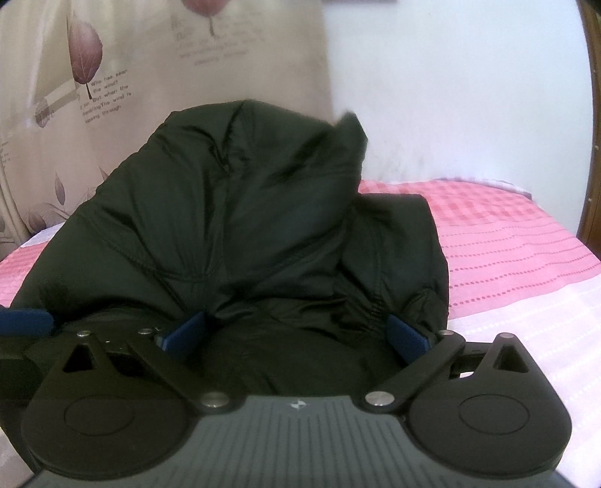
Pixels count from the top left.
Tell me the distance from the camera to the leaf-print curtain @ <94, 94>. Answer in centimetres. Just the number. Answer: 35.5
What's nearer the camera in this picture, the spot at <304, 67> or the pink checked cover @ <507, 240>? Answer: pink checked cover @ <507, 240>
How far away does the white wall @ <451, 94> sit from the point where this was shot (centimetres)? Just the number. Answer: 33.7
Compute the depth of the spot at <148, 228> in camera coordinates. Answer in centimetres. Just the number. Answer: 13.9
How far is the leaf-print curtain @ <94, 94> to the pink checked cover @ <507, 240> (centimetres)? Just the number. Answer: 66.3
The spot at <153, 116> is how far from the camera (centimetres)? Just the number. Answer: 41.0
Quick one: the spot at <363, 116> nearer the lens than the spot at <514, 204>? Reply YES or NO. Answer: NO
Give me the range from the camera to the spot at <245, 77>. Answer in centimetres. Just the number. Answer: 35.1
